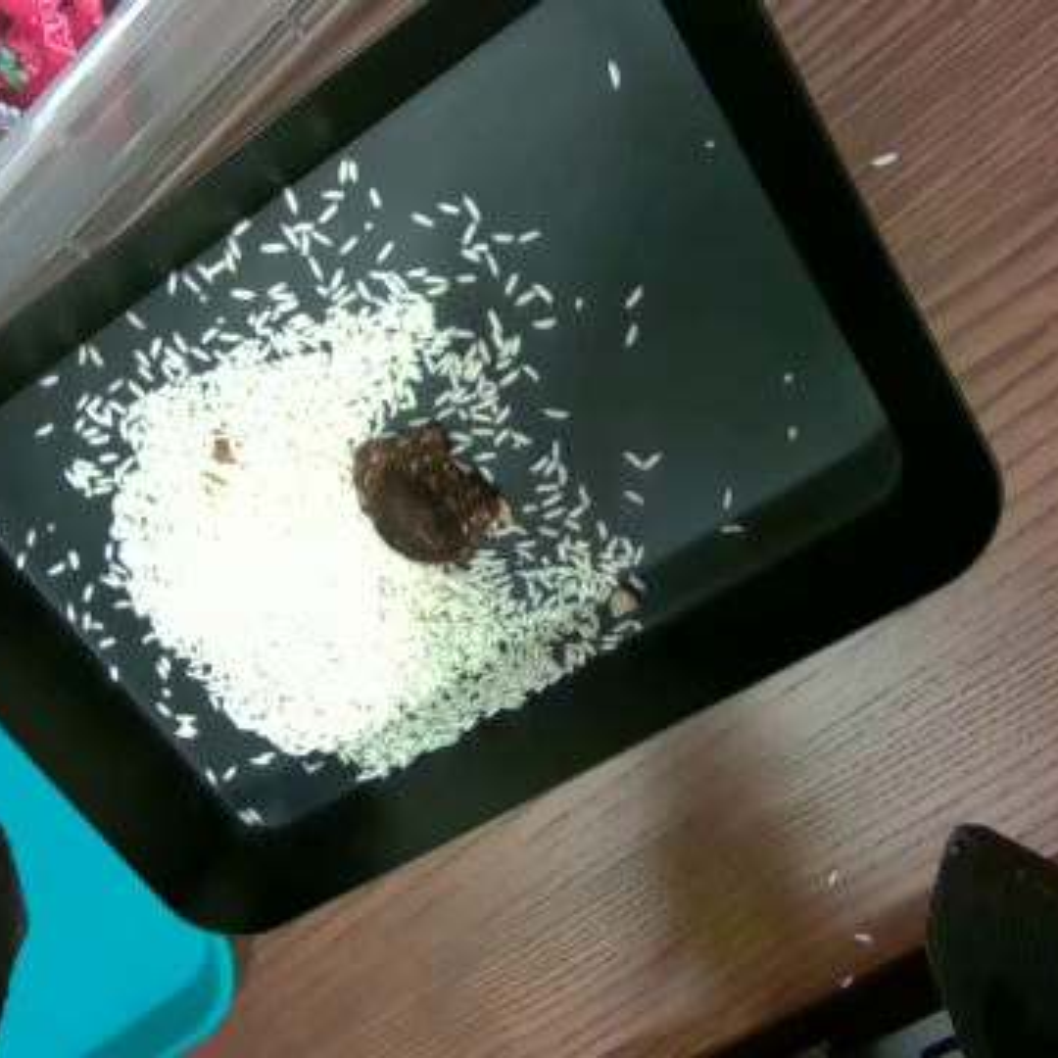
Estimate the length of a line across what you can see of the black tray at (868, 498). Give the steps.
Real size: about 19.8 cm
Edges: (237, 154), (560, 777)
Apparent size = sqrt((560 - 237)^2 + (777 - 154)^2) = 702 px
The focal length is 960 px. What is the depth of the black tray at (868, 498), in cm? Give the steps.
Distance from the camera = focal length * real size / apparent size = 960 * 19.8 / 702 = 27.1 cm
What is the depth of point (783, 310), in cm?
26.1
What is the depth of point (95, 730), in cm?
30.7
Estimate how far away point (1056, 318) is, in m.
0.260
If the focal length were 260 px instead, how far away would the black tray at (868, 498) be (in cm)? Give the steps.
Distance from the camera = focal length * real size / apparent size = 260 * 19.8 / 702 = 7.3 cm
